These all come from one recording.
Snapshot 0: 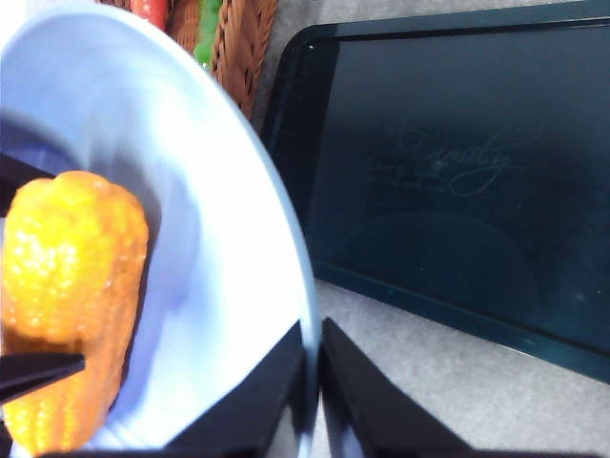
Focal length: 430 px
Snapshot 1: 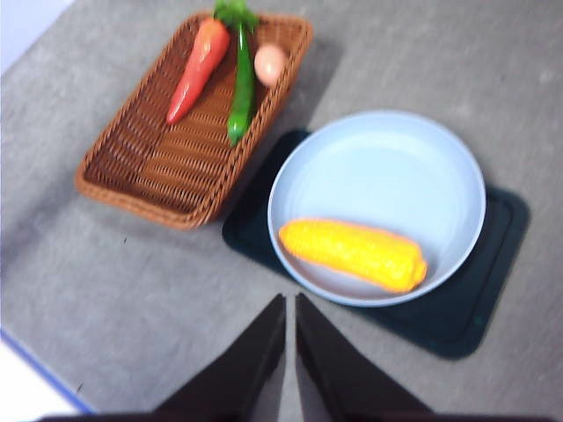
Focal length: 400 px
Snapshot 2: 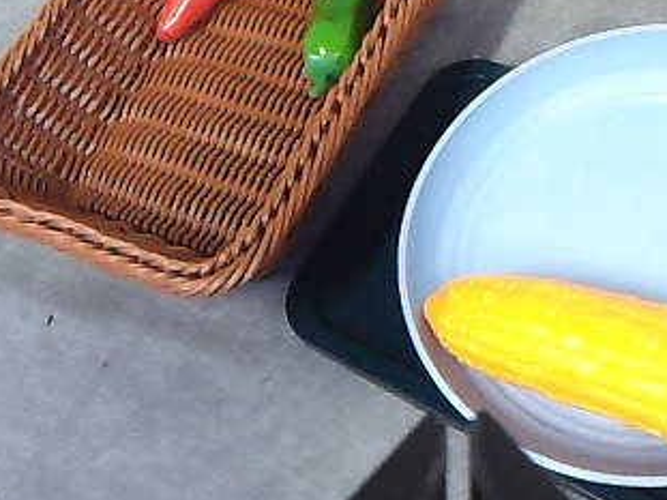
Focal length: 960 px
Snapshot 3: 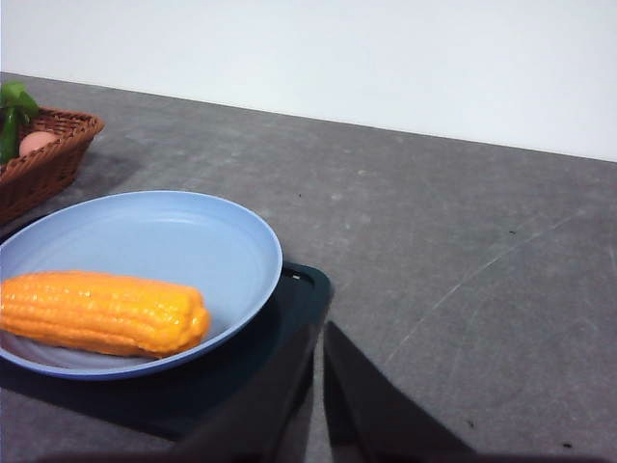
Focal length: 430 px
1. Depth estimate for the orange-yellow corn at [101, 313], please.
Approx. 9.5 inches
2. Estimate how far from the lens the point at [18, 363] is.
Approx. 8.9 inches
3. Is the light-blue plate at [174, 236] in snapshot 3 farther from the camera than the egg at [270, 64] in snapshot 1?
No
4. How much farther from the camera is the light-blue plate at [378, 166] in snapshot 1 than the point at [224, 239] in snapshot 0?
10.6 inches
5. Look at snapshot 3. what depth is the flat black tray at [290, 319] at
Approx. 12.0 inches
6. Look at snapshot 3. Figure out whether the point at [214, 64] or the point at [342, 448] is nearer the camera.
The point at [342, 448]
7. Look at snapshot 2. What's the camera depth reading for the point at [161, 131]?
Approx. 19.9 inches
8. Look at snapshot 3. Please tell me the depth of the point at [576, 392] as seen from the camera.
Approx. 11.0 inches
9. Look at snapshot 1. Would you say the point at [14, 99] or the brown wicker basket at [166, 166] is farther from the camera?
The point at [14, 99]
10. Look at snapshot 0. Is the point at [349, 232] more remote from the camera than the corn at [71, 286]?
Yes
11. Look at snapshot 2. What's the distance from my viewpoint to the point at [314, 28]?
Approx. 17.8 inches
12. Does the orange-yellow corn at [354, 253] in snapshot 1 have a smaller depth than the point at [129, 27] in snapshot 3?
Yes
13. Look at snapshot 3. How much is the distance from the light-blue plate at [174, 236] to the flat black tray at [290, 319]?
Approx. 5.3 inches
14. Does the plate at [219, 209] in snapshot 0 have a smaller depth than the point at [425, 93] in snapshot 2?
Yes
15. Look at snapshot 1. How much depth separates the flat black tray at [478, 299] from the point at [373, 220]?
Approx. 2.4 inches
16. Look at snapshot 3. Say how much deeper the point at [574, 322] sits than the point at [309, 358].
Approx. 9.4 inches
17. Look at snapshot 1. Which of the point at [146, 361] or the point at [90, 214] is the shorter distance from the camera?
The point at [146, 361]
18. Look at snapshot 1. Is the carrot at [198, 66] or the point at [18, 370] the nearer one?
The point at [18, 370]
